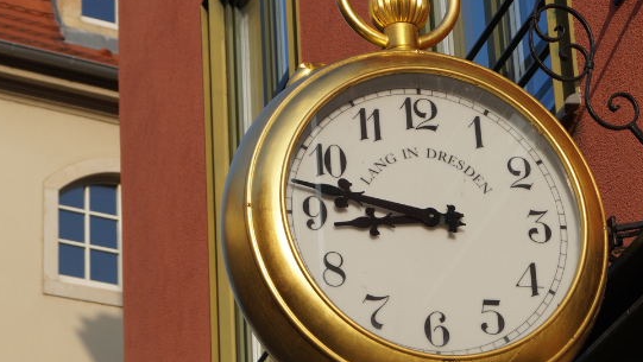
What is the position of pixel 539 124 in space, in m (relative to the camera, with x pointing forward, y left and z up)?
(4.03, -0.60, 0.16)

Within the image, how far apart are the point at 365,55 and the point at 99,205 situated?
13733 millimetres

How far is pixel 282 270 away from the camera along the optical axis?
367cm

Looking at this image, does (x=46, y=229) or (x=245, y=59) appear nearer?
(x=245, y=59)

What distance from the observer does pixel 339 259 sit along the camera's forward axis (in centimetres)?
376

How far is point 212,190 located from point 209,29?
1.25m

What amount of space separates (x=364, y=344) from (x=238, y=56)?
598 cm

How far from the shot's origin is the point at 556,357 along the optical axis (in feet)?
12.2

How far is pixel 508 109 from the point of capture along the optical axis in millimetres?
4062

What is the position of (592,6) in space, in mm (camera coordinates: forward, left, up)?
(5082, -941, 607)

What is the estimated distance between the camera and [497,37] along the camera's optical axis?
613 cm

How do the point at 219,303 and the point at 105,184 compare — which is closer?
the point at 219,303

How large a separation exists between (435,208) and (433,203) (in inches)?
0.6

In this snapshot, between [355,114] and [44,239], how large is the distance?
520 inches

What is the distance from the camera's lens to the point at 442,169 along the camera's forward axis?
12.9 ft

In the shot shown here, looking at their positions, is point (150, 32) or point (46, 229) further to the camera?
point (46, 229)

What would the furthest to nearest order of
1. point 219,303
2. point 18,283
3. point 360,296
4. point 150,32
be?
point 18,283
point 150,32
point 219,303
point 360,296

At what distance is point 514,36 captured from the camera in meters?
5.95

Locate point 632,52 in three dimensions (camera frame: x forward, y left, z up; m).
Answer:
(4.76, -1.01, 0.42)

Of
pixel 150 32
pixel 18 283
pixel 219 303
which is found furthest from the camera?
pixel 18 283

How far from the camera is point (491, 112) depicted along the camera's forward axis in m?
4.06

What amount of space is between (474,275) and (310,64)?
0.86 metres

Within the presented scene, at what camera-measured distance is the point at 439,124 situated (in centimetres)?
401
